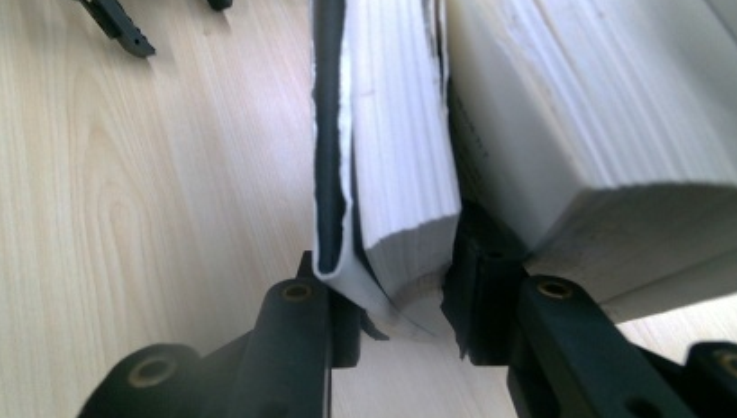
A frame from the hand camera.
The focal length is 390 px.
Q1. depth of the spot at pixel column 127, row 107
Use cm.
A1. 24.2

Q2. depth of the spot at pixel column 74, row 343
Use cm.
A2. 19.4

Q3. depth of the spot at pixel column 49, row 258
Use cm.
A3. 20.3

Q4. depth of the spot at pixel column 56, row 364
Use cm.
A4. 18.9

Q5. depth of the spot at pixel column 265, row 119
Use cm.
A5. 26.3

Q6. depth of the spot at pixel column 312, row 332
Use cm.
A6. 6.2

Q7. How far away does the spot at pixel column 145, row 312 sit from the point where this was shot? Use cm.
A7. 20.7

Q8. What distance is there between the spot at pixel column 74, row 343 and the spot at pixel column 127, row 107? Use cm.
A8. 13.9

